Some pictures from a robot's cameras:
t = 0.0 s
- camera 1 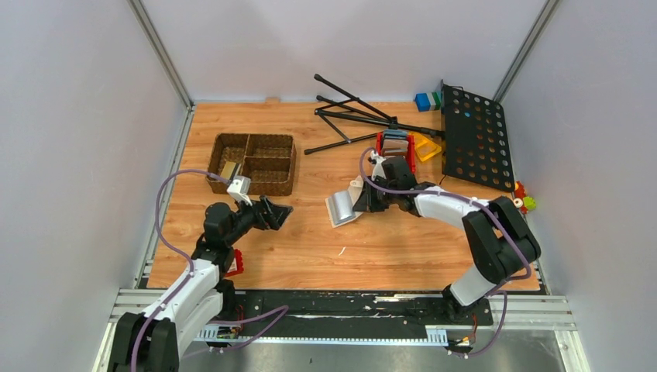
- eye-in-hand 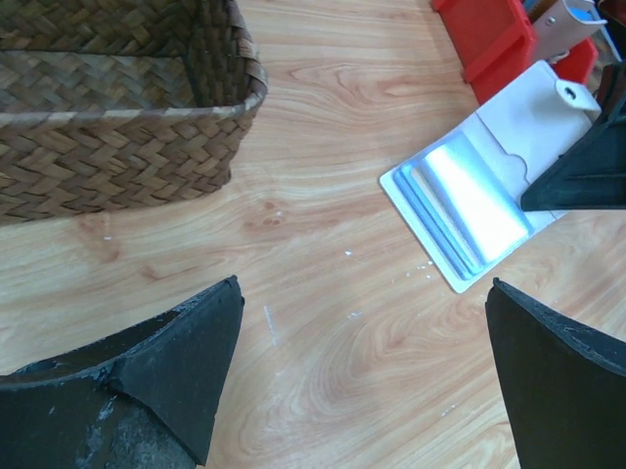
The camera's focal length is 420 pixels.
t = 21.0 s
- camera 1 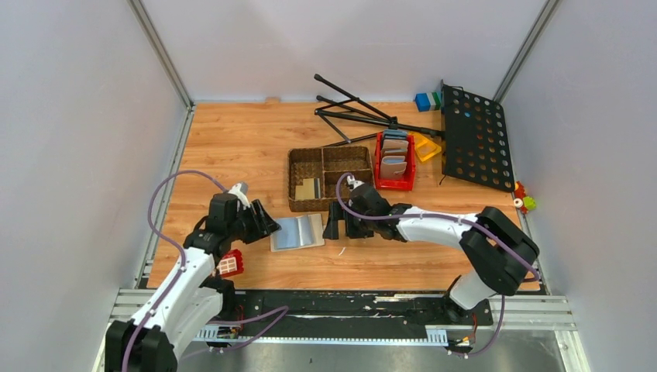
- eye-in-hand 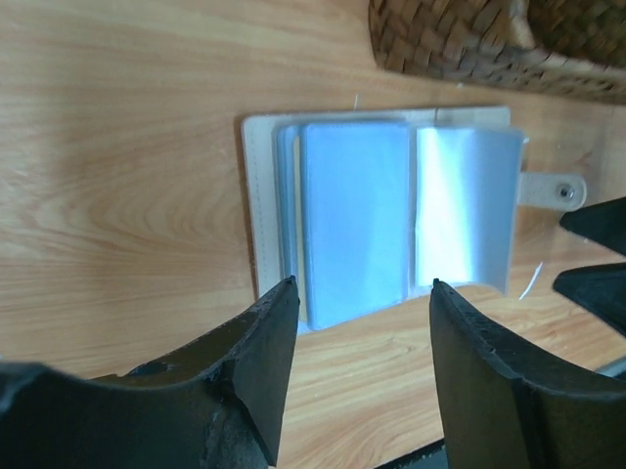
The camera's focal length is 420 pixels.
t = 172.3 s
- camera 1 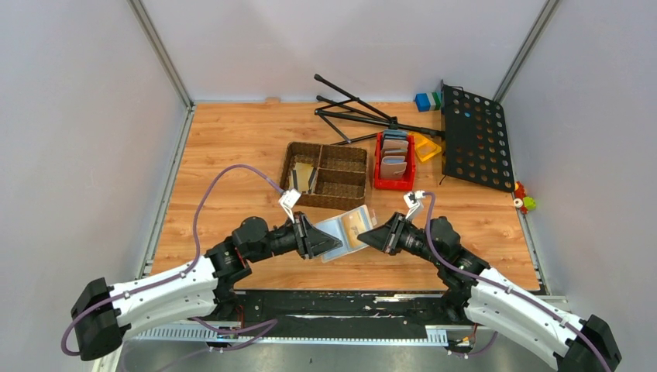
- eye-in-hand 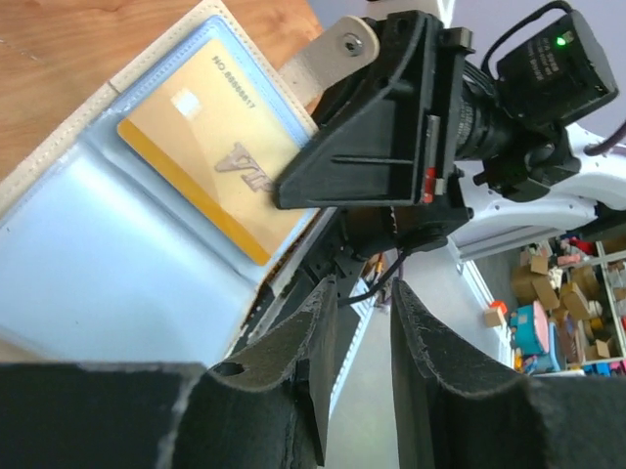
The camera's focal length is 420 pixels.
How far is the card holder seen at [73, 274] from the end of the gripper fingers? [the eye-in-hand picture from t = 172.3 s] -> 9.1 cm
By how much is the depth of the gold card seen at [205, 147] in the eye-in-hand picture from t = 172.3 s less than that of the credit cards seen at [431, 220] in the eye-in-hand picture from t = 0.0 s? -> 14.9 cm
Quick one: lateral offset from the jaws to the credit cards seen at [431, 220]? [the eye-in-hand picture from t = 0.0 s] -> 4.8 cm right
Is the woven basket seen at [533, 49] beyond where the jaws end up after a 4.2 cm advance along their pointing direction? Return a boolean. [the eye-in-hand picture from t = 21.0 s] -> true
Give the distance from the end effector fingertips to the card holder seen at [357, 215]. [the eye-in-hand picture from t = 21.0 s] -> 5.6 cm
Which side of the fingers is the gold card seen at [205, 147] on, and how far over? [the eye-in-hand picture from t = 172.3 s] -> 6.2 cm left
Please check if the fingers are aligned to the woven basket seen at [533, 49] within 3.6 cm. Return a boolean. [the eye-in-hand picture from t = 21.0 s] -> false
